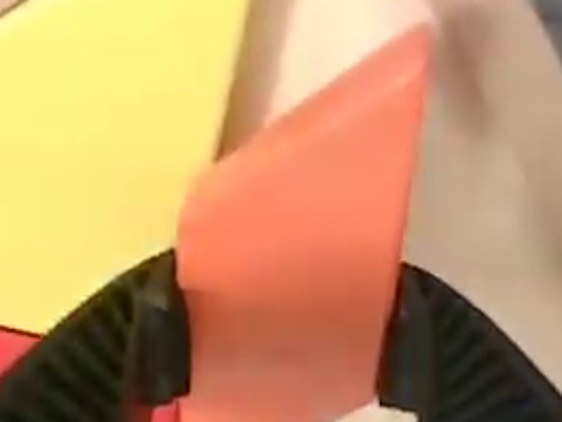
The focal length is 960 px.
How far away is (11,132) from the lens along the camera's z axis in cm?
11.7

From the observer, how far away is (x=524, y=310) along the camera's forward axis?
0.452 feet

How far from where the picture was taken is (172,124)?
11.5 centimetres

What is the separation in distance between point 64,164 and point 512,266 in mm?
62

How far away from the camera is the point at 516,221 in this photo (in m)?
0.130

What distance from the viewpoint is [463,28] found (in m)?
0.108

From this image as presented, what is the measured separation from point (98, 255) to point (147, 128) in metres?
0.020

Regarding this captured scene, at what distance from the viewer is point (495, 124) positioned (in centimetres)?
11.9

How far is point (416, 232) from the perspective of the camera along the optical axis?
0.132 metres

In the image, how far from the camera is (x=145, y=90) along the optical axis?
0.370 ft

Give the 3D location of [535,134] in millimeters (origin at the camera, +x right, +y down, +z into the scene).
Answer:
(31, -9, 116)

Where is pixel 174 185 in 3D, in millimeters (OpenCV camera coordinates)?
(-13, -3, 119)

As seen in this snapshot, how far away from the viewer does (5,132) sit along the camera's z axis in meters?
0.117

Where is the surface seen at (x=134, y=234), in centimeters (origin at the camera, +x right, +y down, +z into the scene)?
(-1.9, 0.3, 12.3)
